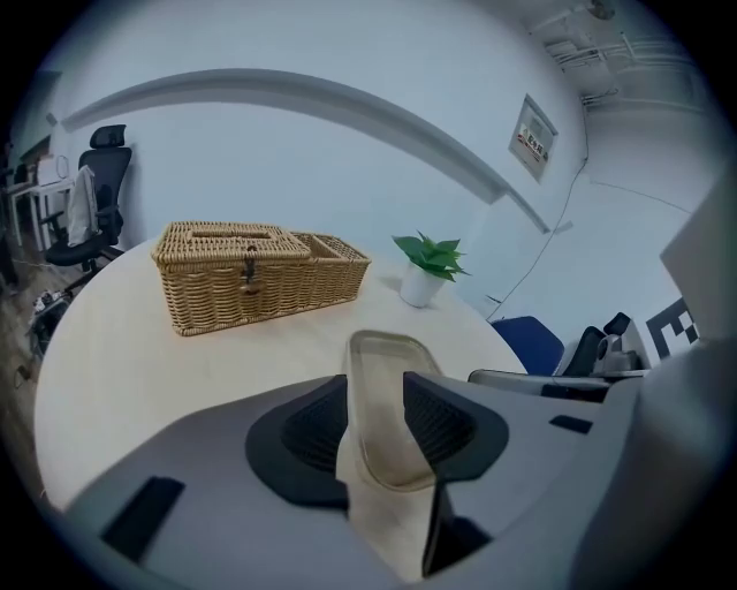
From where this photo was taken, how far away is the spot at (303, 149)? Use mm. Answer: 767mm
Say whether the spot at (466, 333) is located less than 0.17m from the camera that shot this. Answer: no
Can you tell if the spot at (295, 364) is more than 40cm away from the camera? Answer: no
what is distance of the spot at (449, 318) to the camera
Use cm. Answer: 44.8cm
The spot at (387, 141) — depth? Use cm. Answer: 81.1cm
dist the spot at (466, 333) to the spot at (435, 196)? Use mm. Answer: 956mm
